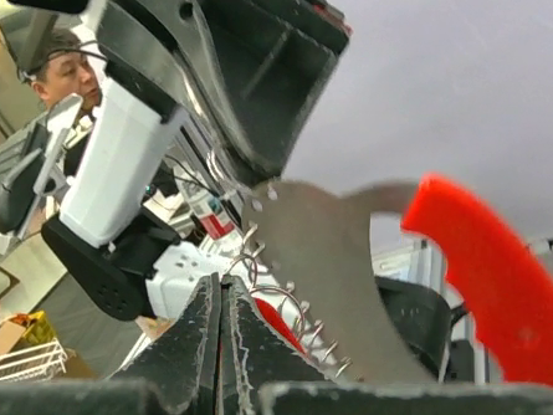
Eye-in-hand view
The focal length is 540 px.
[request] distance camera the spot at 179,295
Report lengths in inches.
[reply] Around 18.9 in
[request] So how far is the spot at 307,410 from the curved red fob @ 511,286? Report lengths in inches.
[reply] Around 5.7 in
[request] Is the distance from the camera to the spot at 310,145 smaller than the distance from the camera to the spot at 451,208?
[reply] No
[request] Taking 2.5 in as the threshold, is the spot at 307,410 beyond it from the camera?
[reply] No
